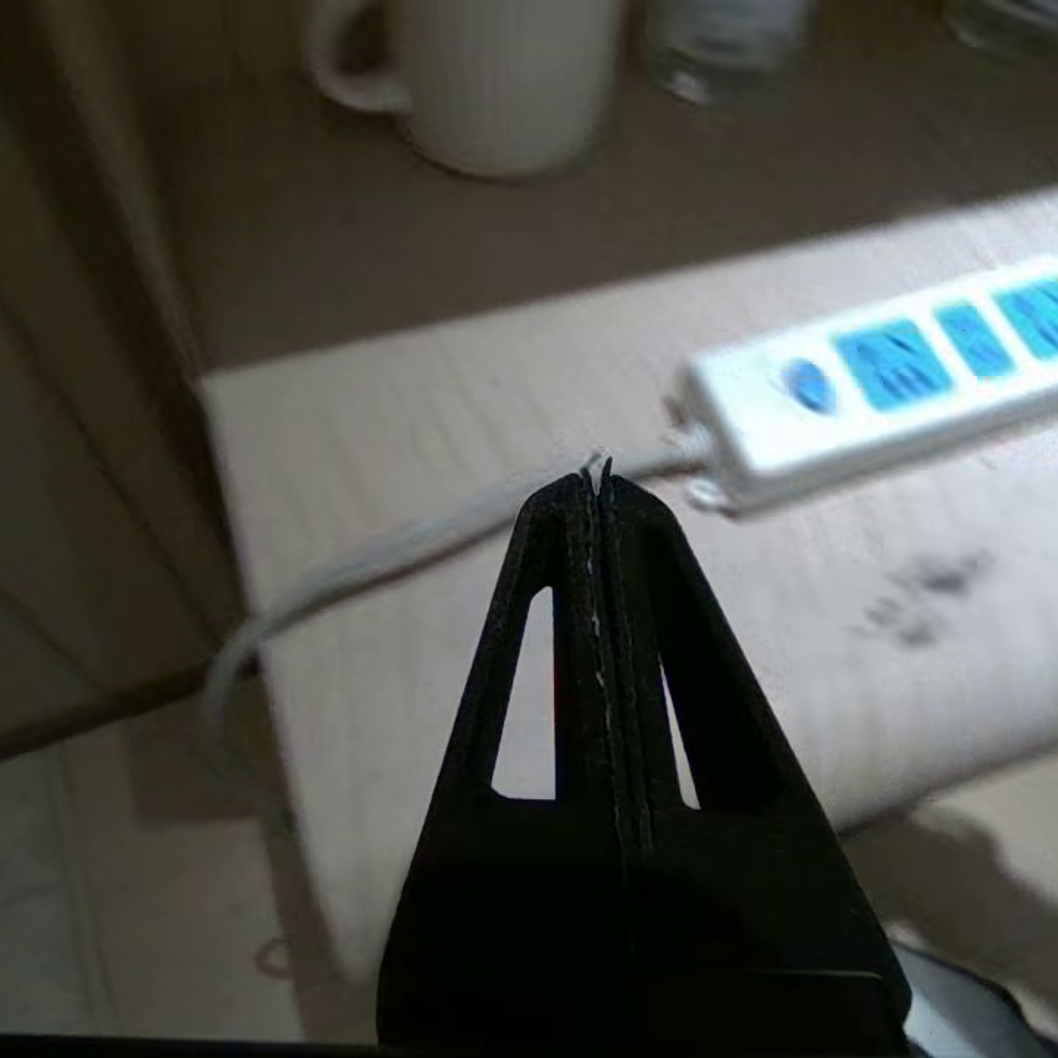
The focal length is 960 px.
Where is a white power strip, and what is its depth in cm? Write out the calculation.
Pixel: (842, 394)
Edges: (884, 304), (932, 450)
Size in the image = sqrt((932 - 884)^2 + (450 - 304)^2) = 154 px
True size ≈ 5.7 cm
Distance = focal length * true size / size in the image = 960 * 5.7 / 154 = 35.5 cm
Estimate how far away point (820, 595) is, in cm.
32.7
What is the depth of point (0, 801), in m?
0.941
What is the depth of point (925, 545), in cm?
33.7
